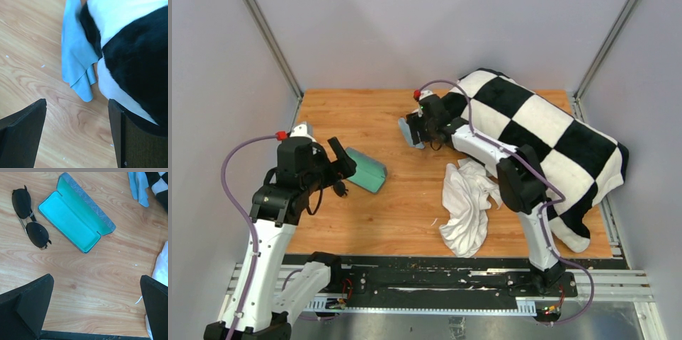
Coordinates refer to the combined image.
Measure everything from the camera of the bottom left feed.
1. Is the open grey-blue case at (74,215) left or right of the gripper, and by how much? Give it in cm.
It comes to 6.4 centimeters to the left.
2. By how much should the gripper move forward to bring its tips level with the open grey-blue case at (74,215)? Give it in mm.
Estimated 248 millimeters.
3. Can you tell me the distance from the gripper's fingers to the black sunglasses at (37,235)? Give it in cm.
roughly 23.4 centimeters
